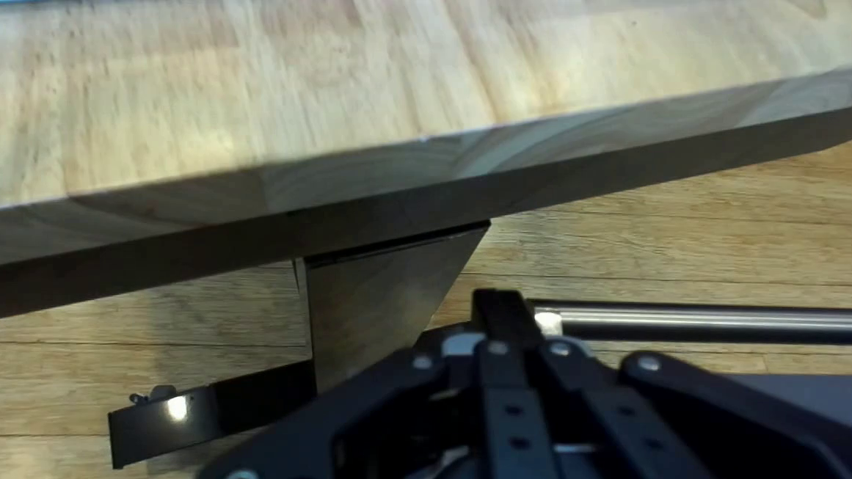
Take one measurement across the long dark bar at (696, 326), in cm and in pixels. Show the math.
True size: about 1.5 cm
Endpoints: (696, 341), (697, 305)
Apparent size = sqrt((697 - 696)^2 + (341 - 305)^2) = 36 px
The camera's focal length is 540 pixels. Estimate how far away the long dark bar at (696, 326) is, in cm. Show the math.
Depth = focal length * true size / apparent size = 540 * 1.5 / 36 = 22.5 cm
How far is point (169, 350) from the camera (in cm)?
85.5
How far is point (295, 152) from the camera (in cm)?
15.0
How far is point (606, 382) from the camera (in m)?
0.111
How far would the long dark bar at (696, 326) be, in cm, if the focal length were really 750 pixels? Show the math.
Depth = focal length * true size / apparent size = 750 * 1.5 / 36 = 31.2 cm
